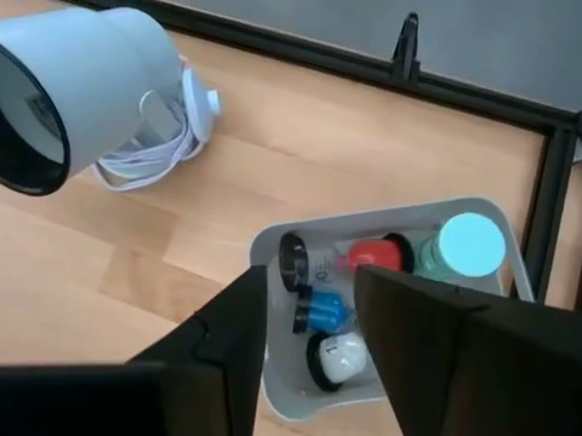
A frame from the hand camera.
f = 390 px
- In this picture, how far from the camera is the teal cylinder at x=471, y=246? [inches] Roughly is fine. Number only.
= 11
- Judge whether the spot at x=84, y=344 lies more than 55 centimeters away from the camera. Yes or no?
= No
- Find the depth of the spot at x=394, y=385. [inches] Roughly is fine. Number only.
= 3
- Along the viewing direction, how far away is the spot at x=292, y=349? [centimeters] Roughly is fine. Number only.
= 32
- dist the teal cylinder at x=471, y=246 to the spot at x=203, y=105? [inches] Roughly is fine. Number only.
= 10
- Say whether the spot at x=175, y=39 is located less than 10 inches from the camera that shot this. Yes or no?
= No
